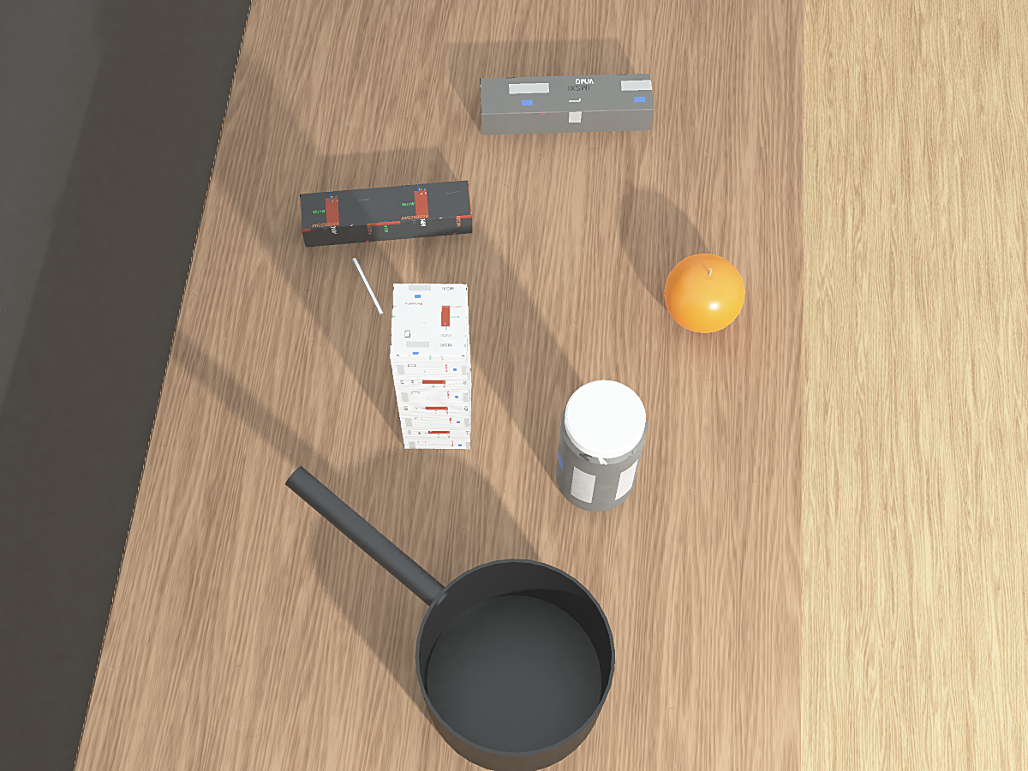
In this image, is the pot seen at (x=496, y=648) over 2 m away from the camera? No
Does the jar seen at (x=600, y=445) sit beyond the 3 m mark from the camera? No
Say the depth of the surface at (x=200, y=74). Measure in m. 2.18 m
